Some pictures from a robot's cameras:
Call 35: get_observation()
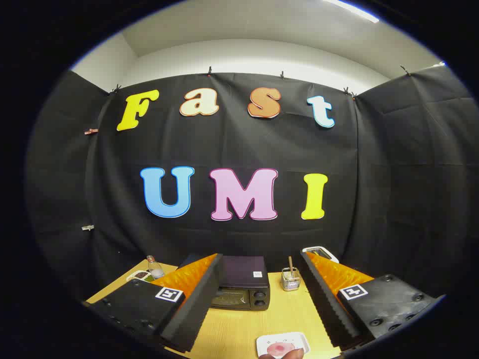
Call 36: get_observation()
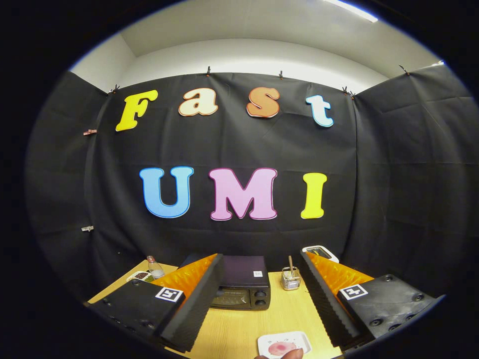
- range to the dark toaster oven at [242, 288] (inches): 15
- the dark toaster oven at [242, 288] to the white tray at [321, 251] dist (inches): 18
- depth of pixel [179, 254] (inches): 32
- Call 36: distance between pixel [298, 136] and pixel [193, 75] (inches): 35
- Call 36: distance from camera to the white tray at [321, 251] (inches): 25
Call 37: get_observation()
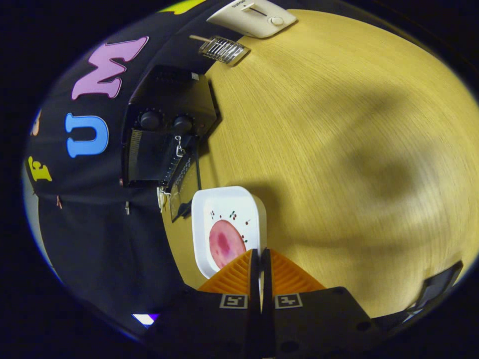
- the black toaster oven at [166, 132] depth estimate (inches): 11
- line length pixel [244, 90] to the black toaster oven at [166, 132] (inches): 7
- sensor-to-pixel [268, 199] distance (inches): 8
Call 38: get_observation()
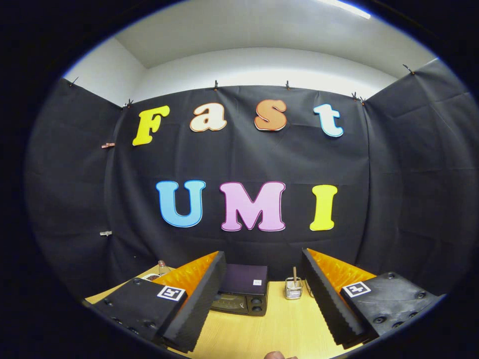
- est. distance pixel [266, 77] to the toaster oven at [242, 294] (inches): 58
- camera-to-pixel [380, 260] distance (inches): 25
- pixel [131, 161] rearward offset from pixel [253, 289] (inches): 22
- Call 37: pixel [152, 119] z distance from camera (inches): 9
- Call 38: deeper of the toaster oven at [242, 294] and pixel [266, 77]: pixel [266, 77]
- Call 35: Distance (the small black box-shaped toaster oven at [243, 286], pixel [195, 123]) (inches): 36
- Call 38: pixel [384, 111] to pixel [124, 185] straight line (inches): 79
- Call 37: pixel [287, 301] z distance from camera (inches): 2
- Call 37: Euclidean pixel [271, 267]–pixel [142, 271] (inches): 40
